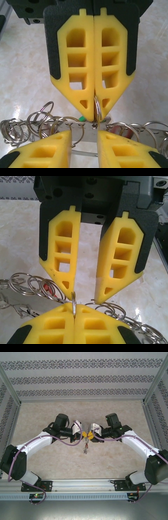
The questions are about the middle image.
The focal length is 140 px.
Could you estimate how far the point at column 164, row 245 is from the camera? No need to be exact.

41 cm.

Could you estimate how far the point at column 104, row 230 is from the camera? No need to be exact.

13 cm.

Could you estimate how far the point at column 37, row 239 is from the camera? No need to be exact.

41 cm.

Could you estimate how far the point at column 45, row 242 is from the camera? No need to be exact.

9 cm.

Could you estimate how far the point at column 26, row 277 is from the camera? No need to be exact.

32 cm.

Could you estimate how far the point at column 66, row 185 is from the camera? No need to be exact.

9 cm.

